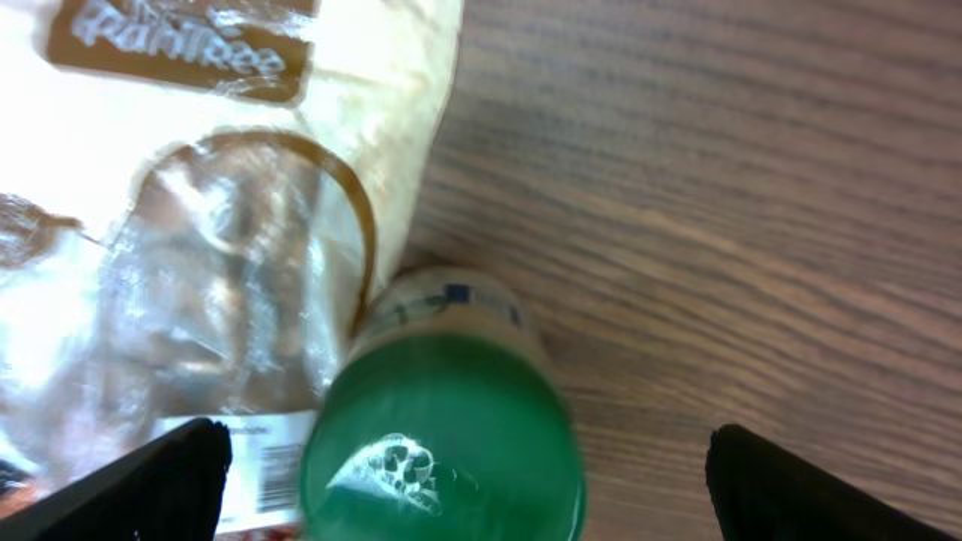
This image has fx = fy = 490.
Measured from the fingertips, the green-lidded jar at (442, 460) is 0.7 centimeters away.
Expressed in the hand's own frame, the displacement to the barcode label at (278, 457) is 6.8 centimeters left, 5.8 centimeters down and 5.3 centimeters forward.
